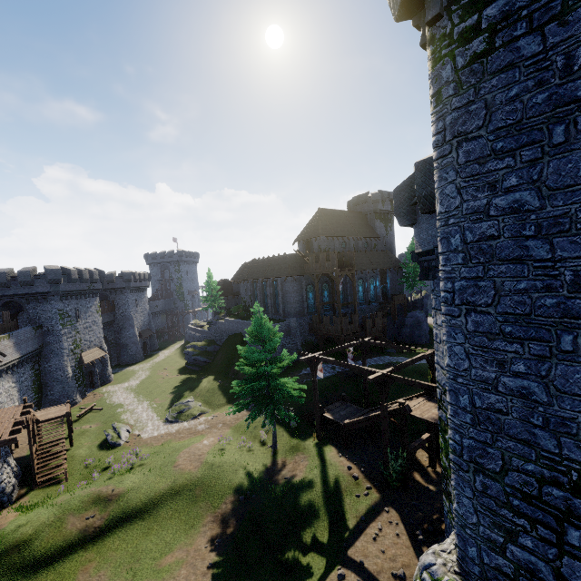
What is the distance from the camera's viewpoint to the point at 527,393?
5660mm

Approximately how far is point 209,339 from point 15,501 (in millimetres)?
34029

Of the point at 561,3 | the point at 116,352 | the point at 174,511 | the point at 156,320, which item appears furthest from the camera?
the point at 156,320

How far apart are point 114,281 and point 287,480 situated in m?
50.0

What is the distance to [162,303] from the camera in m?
74.2

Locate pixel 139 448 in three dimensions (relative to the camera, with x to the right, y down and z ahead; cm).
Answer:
(-1305, 1360, 2508)

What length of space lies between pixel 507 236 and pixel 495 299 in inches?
49.7

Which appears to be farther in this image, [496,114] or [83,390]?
[83,390]

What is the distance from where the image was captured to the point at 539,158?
520 cm

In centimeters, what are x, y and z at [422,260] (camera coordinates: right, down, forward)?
(590, -132, 1297)

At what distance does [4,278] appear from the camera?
3353 cm

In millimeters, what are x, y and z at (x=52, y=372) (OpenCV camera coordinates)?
(-28352, 9775, 34562)

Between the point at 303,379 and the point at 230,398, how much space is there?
8780 mm

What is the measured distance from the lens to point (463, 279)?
6.40 meters

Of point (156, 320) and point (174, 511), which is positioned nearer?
point (174, 511)

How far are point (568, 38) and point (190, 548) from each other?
74.0 ft

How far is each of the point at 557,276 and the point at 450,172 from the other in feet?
9.58

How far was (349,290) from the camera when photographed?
153 ft

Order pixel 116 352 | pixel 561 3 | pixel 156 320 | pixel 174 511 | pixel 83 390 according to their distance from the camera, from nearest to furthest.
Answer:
1. pixel 561 3
2. pixel 174 511
3. pixel 83 390
4. pixel 116 352
5. pixel 156 320

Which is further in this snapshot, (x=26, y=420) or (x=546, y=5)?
(x=26, y=420)

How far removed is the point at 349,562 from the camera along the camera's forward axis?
42.7 feet

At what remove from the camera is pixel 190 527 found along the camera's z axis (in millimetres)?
16375

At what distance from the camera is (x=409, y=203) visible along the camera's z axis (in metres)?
13.1
